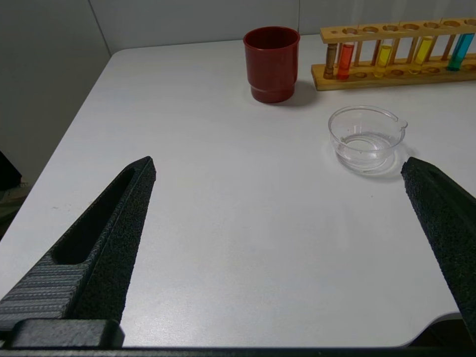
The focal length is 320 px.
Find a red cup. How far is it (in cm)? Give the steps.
Pixel: (274, 80)
Edges: (271, 26), (271, 102)
Apparent size = 102 - 26 = 76 px
Real size ≈ 11.5 cm
Depth = focal length · real size / apparent size = 320 · 11.5 / 76 = 48.4 cm
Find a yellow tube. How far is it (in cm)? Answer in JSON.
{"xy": [427, 40], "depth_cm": 47.0}
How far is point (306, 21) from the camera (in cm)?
65.0
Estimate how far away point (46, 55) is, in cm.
69.9
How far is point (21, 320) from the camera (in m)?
0.063
